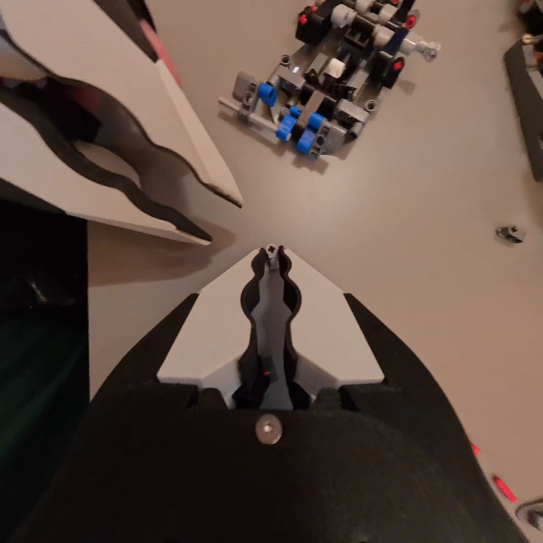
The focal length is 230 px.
[request] Say how far point (380, 351) is from point (295, 127). (Unit: millimetres)
[reply] They're about 144 mm apart.
[request] If I'm looking through this camera, how far away is point (239, 118) (millimetres)?
[reply] I'd estimate 163 mm.
[request] Check whether point (380, 351) lies at a greater depth than point (346, 187). Return a boolean.
[reply] false
[request] Camera distance of point (295, 127) (millimetres)?
[reply] Looks like 150 mm.
[request] Where along the depth axis is point (509, 451), counting from the camera (millimetres)?
[reply] I'd estimate 149 mm.
[request] Could you figure out which of point (462, 145) and point (168, 377) is farther away?
[reply] Point (462, 145) is further.
[request] Estimate how far point (462, 145) lies from point (346, 187) in the physical scene. (Unit: millimetres)
[reply] My estimate is 92 mm.
